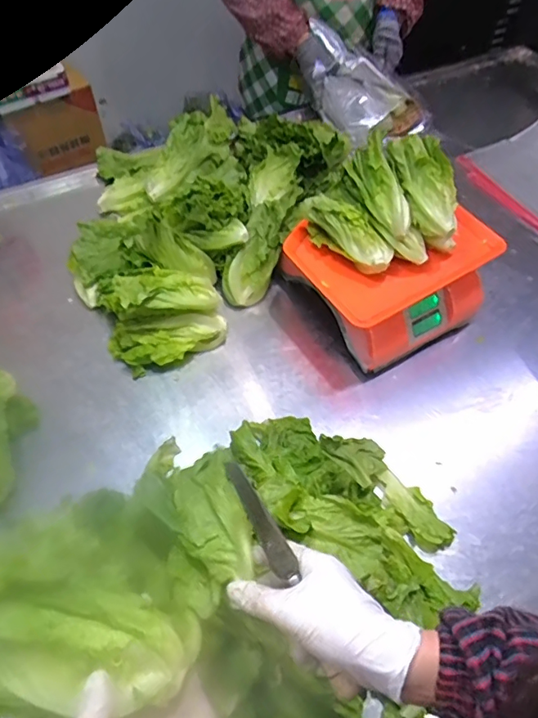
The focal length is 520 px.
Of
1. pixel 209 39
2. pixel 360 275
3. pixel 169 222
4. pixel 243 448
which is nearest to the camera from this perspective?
pixel 243 448

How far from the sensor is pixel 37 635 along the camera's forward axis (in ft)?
1.138

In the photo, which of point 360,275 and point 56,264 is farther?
point 56,264

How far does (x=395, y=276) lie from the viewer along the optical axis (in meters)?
0.757

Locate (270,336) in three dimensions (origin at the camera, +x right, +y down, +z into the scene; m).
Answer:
(0.002, -0.036, 0.830)

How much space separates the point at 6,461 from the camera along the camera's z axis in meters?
0.662

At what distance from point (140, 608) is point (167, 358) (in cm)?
43.1

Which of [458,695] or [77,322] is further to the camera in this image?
[77,322]

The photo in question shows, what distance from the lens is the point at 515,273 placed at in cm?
90.8

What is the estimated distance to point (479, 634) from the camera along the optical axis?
1.125 feet

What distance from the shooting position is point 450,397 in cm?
79.0

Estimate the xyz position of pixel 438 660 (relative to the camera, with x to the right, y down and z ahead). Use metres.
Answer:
(0.114, 0.203, 0.351)

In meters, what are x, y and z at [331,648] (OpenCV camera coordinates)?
(0.045, 0.208, 0.374)

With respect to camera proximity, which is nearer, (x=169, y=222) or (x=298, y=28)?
(x=169, y=222)

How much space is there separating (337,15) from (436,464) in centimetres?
94.1

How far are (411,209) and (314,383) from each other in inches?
11.28

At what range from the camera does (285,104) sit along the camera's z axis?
1249 mm

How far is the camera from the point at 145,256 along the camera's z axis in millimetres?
774

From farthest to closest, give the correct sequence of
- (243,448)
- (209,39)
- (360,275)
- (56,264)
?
(209,39)
(56,264)
(360,275)
(243,448)

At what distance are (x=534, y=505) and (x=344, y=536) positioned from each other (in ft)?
0.968

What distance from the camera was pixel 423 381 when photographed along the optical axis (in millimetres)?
805

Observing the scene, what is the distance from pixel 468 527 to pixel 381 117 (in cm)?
80.0

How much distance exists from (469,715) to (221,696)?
0.252 m
